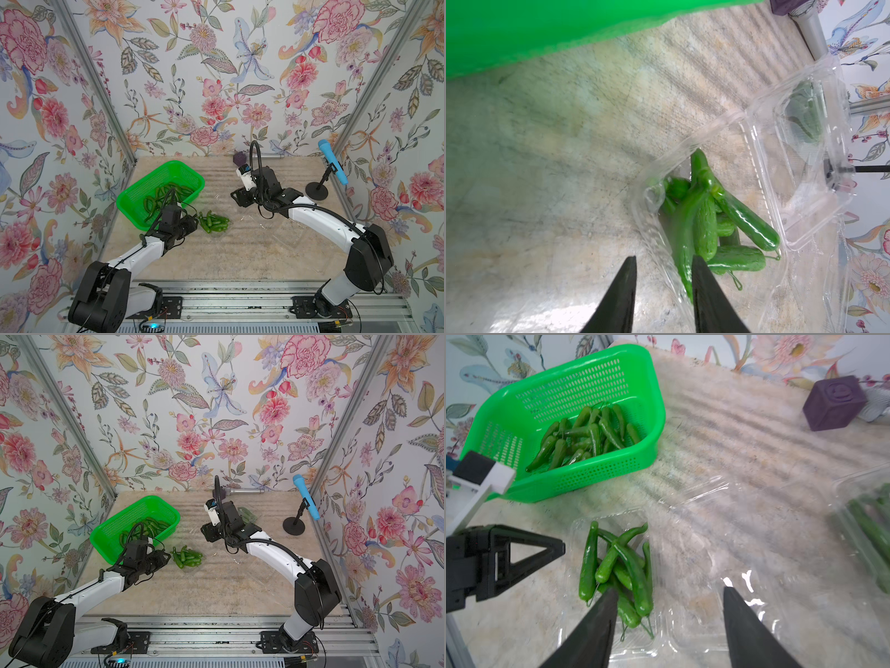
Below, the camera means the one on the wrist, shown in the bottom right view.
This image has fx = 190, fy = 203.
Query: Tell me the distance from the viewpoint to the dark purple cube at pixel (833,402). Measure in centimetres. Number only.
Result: 29.4
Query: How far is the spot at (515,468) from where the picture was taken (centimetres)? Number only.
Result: 41.5
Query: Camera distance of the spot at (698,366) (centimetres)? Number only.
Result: 46.5
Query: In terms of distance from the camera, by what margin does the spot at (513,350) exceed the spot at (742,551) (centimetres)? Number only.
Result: 16.8
